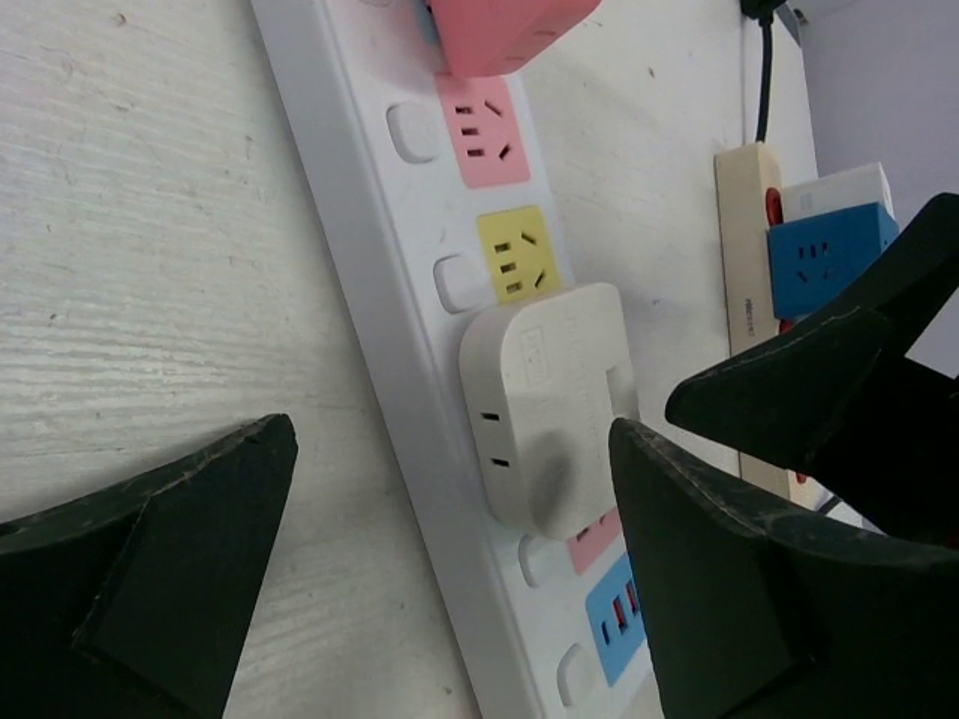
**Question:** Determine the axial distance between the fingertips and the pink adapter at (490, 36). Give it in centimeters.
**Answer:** Looks like 7.8 centimeters.

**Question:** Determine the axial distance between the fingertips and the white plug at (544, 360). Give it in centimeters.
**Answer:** Looks like 1.7 centimeters.

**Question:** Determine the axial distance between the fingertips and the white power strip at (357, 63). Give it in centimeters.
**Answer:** Looks like 6.9 centimeters.

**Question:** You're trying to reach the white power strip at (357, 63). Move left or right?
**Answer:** Left, that's it.

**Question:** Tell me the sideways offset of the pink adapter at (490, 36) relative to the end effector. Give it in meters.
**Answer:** Should be 0.011 meters right.

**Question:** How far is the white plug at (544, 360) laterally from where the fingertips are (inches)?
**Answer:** Maybe 1.0 inches right.

